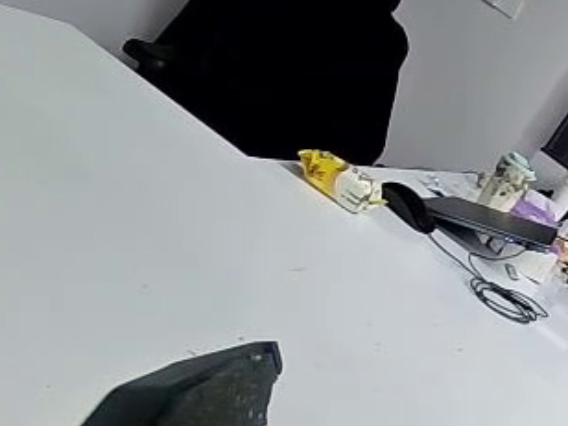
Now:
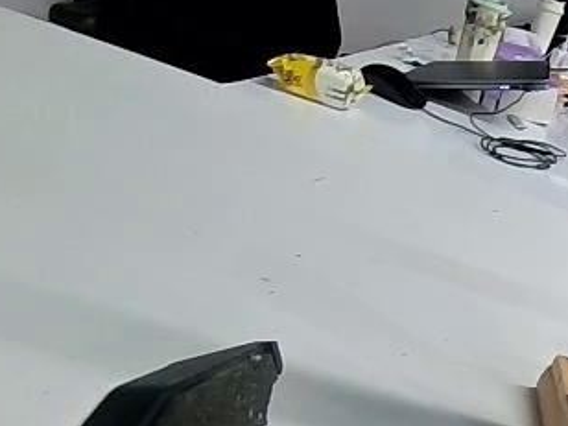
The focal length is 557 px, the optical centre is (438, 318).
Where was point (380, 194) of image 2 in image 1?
[356, 301]
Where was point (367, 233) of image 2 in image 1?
[327, 335]
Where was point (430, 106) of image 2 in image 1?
[437, 234]
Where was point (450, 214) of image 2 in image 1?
[416, 340]
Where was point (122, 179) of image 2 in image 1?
[107, 213]
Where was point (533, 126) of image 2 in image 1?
[526, 280]
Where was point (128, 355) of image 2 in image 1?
[14, 390]
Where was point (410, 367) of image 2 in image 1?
out of view
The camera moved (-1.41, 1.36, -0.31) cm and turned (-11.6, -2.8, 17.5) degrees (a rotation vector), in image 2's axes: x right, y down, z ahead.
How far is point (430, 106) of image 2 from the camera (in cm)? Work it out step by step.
Match in image 1: (437, 234)
Lens distortion: small
Without the rotation = (437, 234) rotated by (11.6, 2.8, -17.5) degrees = (420, 115)
Shift in x = 420 − 430 = -10 px
Pixels from centre = 420 − 438 = -18 px
Depth = (focal length × move right − pixels from centre × move ahead) ÷ shift = (557 × (-1.41) − (-18) × (-0.31)) ÷ (-10) = (-785.37 − 5.58) ÷ (-10) = -790.95 ÷ (-10) = 79.1 cm
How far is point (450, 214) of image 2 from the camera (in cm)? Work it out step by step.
Match in image 1: (416, 340)
Lens distortion: small
Without the rotation = (416, 340) rotated by (11.6, 2.8, -17.5) degrees = (433, 230)
Shift in x = 433 − 450 = -17 px
Pixels from centre = 433 − 438 = -5 px
Depth = (focal length × move right − pixels from centre × move ahead) ÷ shift = (557 × (-1.41) − (-5) × (-0.31)) ÷ (-17) = (-785.37 − 1.55) ÷ (-17) = -786.92 ÷ (-17) = 46.3 cm
